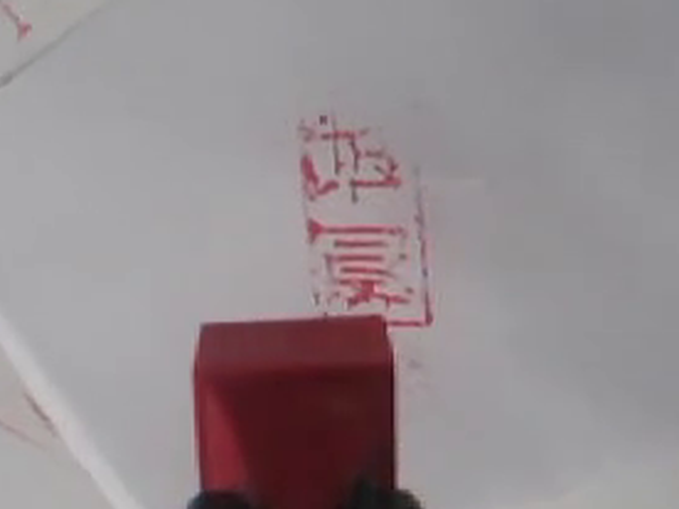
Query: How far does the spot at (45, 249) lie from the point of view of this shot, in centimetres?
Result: 21
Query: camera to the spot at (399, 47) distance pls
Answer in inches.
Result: 7
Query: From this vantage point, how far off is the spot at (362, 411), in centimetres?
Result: 11
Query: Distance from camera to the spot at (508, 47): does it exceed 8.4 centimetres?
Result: Yes.
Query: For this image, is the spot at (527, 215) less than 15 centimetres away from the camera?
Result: No.
